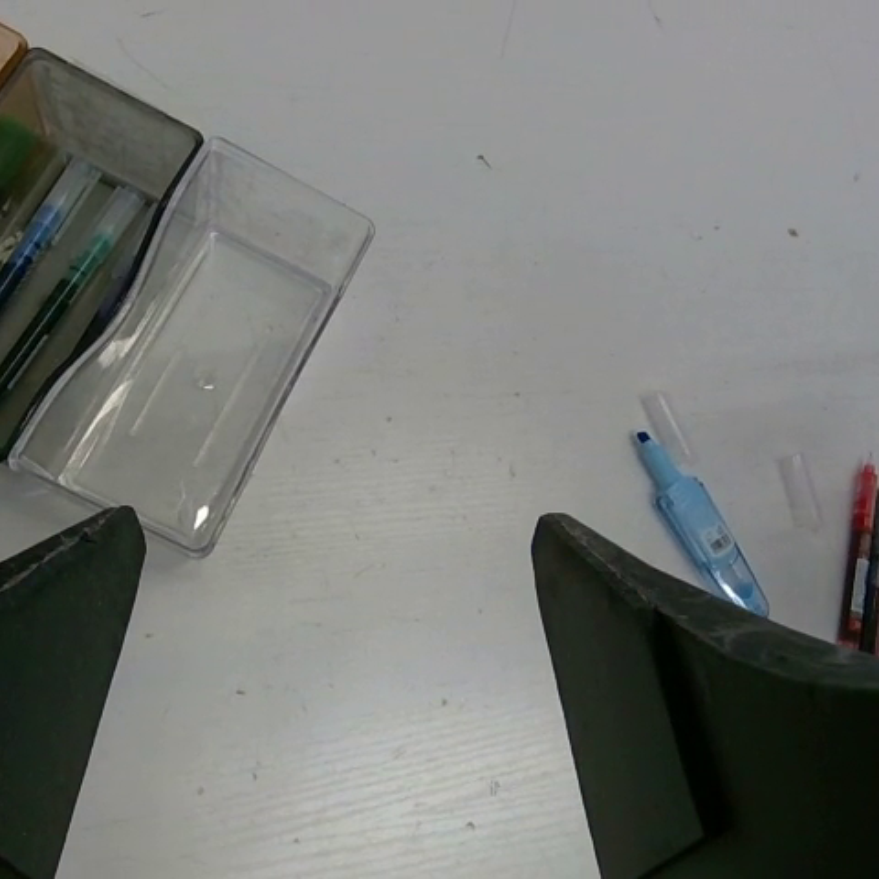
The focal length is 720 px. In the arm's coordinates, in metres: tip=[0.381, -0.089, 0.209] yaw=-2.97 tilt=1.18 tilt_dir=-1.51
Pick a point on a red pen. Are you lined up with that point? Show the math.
Red pen: pixel (868, 477)
Going straight down, the gripper lands at: (250, 594)
Offset right in the image ≈ 0.352 m
Offset up in the image ≈ 0.072 m
Image right, in the arm's axes = (cos(yaw), sin(yaw)) = (cos(-2.97), sin(-2.97)) = (-0.985, -0.171)
Image up, in the arm's axes = (-sin(yaw), cos(yaw)) = (0.171, -0.985)
Move = offset right * image right + offset up * image up = 0.352 * (-0.985, -0.171) + 0.072 * (0.171, -0.985) = (-0.334, -0.131) m
New position = tip + move = (0.381, -0.089) + (-0.334, -0.131) = (0.047, -0.220) m
Distance to move = sqrt((-0.334)^2 + (-0.131)^2) = 0.359 m
Lined up (within 0.02 m)? 0.359 >= 0.02, so no
